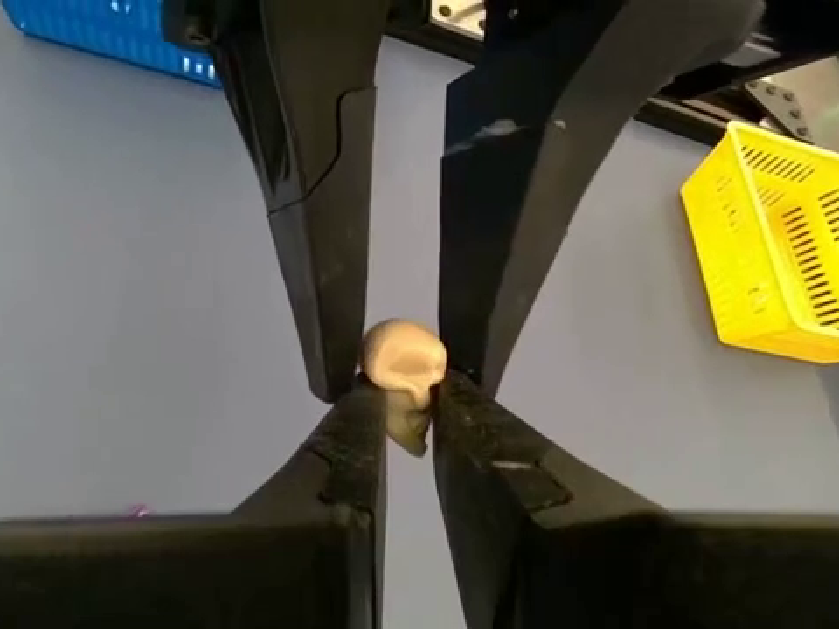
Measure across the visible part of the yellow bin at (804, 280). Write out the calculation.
Real size ≈ 15.8 cm
Edge pixels: (767, 131), (826, 361)
Apparent size = √((826 − 767)² + (361 − 131)²) = 237 px
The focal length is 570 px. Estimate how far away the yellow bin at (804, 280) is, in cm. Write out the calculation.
Distance = focal length × real size ÷ apparent size = 570 × 15.8 ÷ 237 = 38.0 cm
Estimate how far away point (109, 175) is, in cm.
28.6
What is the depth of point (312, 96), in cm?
8.6
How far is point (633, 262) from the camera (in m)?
0.372
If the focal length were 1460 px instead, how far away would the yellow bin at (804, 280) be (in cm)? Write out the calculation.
Distance = focal length × real size ÷ apparent size = 1460 × 15.8 ÷ 237 = 97.3 cm
